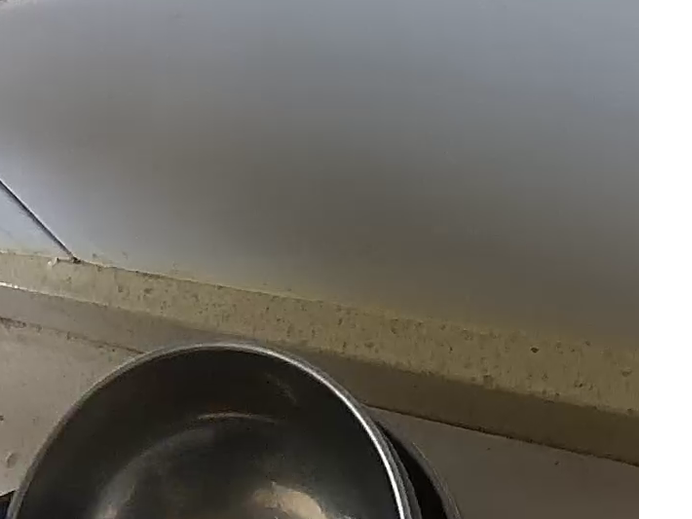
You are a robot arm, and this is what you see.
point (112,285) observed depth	27 cm.
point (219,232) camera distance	22 cm.
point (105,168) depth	21 cm.
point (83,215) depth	24 cm.
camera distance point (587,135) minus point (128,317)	-13 cm.
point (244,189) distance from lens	19 cm.
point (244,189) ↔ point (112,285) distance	10 cm.
